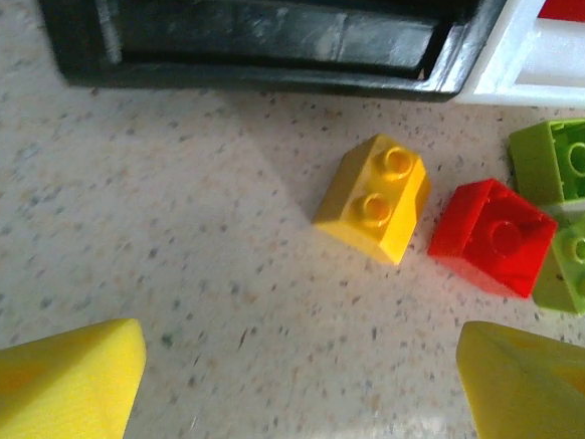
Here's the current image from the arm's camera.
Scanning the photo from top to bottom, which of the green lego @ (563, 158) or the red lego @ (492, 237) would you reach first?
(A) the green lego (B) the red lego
(A)
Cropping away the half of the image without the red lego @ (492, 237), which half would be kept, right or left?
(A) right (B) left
(A)
